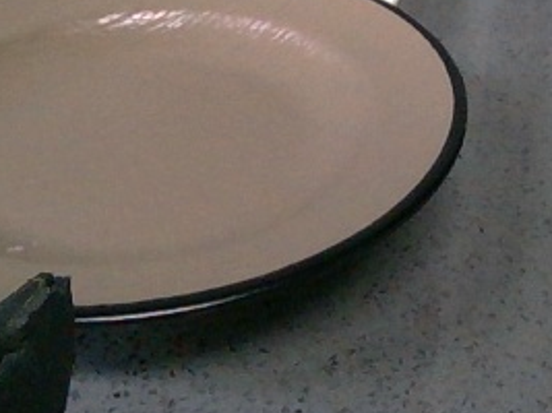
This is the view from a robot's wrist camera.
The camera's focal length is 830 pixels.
> Now determine: the point at (x=7, y=193) or the point at (x=48, y=368), which is farther from the camera?
The point at (x=7, y=193) lies farther out.
> How far is the point at (x=191, y=110) from me, looking through this camera?
I'd say 12.7 inches.
> Of the point at (x=513, y=40) and the point at (x=79, y=100), which is a longer way from the camera?
It would be the point at (x=513, y=40).
> Checking: how far is the point at (x=238, y=155) from my camera right now?
Estimated at 11.8 inches.
> Compute the depth of the point at (x=402, y=345) in camera coordinates.
The camera is 9.8 inches from the point at (x=402, y=345).
> Checking: how far is the point at (x=238, y=155) from the point at (x=402, y=345)?
I'd say 3.7 inches.
